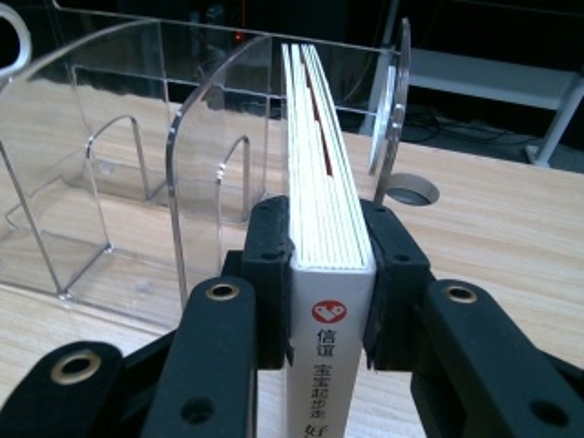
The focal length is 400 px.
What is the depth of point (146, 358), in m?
0.065
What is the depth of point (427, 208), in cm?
32.4
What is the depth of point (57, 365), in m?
0.056
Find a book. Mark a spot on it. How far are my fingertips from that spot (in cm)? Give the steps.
Where the fingertips would meet: pixel (317, 242), depth ~ 11.2 cm
Book: pixel (333, 260), depth ~ 7.7 cm
Forward = object depth - fingertip depth = 7.7 - 11.2 = -3.5 cm
Right of the fingertips ~ 0.0 cm
Down from the fingertips ~ 0.2 cm
Straight-line distance = sqrt(forward**2 + right**2 + down**2) = sqrt((-3.5)**2 + 0.0**2 + 0.2**2) = 3.5 cm
